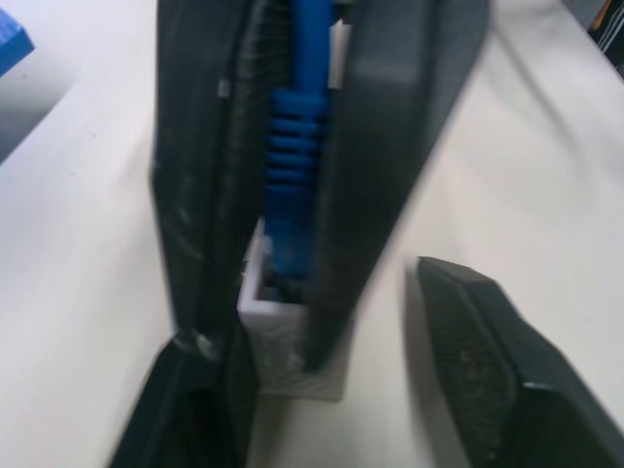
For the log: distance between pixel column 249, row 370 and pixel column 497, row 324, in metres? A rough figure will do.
0.05 metres
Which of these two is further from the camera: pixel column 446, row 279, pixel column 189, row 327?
pixel column 446, row 279
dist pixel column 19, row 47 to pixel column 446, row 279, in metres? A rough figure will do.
0.15 metres
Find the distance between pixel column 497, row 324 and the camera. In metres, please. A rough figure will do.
0.06 metres
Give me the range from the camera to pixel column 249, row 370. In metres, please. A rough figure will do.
0.08 metres
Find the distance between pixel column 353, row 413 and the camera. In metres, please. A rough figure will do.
0.09 metres
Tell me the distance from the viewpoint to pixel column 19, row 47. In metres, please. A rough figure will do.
0.13 metres
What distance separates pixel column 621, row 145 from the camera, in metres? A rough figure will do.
0.15 metres
